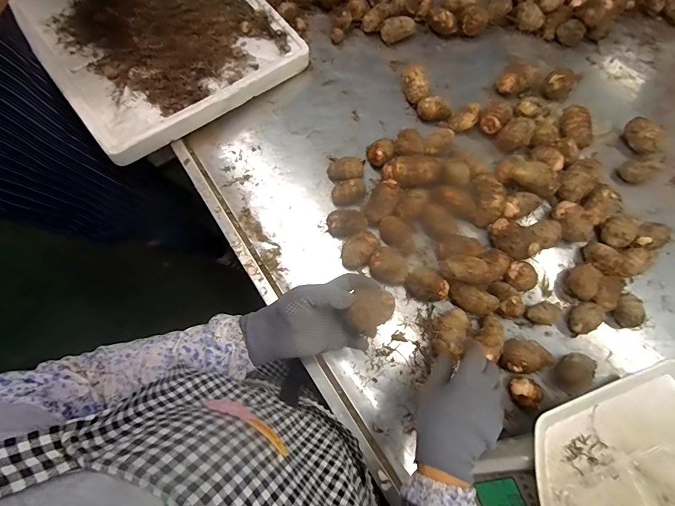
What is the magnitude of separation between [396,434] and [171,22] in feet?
2.520

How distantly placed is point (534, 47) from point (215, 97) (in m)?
0.613

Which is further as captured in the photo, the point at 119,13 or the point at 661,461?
the point at 119,13

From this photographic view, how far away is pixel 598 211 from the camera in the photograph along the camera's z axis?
1.884 feet

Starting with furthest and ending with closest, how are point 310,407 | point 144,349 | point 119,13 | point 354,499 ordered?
point 119,13, point 310,407, point 144,349, point 354,499

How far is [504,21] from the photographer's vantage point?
28.43 inches

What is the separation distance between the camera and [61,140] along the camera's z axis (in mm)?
624

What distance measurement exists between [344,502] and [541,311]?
0.404 meters

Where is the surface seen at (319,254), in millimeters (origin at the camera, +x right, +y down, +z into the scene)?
(-28, 2, 590)

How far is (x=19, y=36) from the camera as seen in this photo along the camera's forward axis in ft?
1.875

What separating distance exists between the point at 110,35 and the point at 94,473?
719 mm

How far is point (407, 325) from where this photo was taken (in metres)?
0.558

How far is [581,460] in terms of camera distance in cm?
40.6

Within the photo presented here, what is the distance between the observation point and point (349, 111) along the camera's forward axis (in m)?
0.668

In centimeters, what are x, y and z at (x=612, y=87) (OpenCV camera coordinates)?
(51.5, -31.0, 70.0)

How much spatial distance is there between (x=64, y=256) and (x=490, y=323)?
2082mm

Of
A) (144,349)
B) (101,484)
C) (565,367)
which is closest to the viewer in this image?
(101,484)

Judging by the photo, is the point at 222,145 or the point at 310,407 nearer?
the point at 310,407

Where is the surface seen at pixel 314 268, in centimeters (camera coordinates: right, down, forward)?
(-3.6, 2.4, 58.3)

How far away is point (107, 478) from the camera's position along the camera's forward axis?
200mm

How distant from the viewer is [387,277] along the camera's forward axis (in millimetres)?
550

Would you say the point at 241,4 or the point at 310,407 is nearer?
the point at 310,407

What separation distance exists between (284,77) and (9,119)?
0.423m
